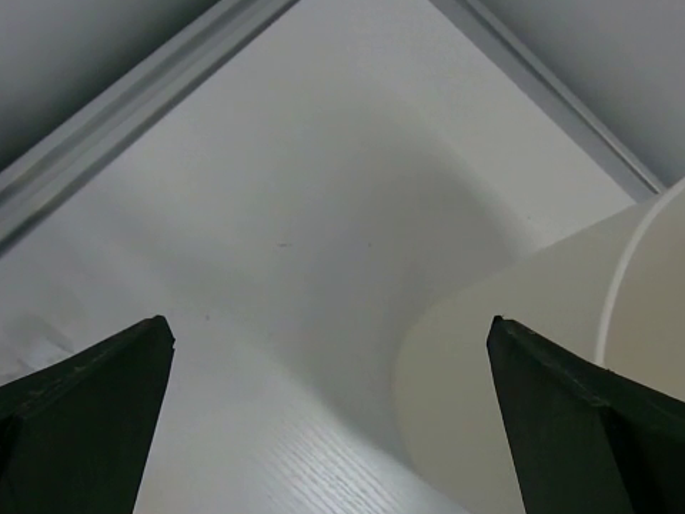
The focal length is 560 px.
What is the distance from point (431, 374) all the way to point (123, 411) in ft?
0.778

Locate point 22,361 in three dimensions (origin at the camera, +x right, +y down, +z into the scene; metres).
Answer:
(-0.199, 0.065, 0.349)

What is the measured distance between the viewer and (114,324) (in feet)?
1.198

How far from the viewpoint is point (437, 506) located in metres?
0.385

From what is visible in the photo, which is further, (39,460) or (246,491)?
(246,491)

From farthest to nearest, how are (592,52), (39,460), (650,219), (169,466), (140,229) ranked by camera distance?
(592,52) → (140,229) → (169,466) → (650,219) → (39,460)

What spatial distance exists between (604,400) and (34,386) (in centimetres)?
9.5

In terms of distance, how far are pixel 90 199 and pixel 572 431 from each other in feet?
1.173

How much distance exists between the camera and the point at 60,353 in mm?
354

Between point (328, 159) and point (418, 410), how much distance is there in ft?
0.632

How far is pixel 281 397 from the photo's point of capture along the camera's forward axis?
0.378 metres

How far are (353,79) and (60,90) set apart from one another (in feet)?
0.790

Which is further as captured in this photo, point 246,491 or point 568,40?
point 568,40

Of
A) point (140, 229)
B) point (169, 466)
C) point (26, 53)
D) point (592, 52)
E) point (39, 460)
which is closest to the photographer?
point (39, 460)

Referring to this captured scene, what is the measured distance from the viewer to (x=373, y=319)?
15.85 inches

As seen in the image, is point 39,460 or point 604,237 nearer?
point 39,460

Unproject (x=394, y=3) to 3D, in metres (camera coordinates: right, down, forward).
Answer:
(0.043, -0.209, 0.461)

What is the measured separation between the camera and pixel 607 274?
17.7 cm

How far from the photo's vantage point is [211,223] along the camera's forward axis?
0.392m

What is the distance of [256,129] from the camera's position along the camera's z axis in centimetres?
41.3

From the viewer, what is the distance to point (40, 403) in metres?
0.089

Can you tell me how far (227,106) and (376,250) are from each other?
15.2cm

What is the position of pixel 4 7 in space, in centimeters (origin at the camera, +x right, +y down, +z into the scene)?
(-21.9, -16.1, 36.5)
